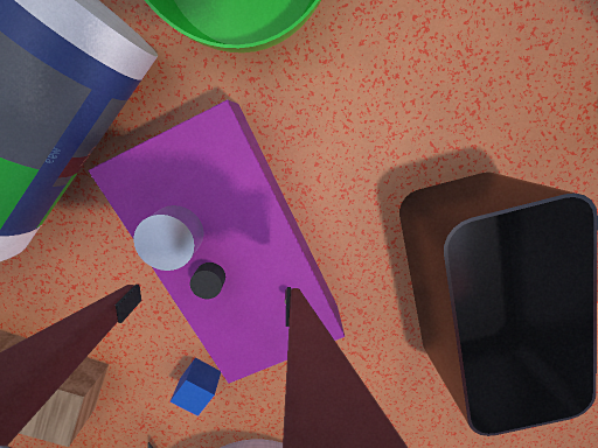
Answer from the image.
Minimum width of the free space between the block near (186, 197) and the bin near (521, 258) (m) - 0.058 meters
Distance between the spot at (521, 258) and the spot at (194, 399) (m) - 0.255 meters
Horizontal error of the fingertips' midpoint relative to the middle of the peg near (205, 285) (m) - 0.021 meters
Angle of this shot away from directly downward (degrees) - 17°
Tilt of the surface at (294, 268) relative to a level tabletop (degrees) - 0°
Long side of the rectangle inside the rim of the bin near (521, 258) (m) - 0.138 meters
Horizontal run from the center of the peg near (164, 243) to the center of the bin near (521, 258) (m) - 0.198 meters
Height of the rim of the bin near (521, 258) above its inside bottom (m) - 0.068 meters
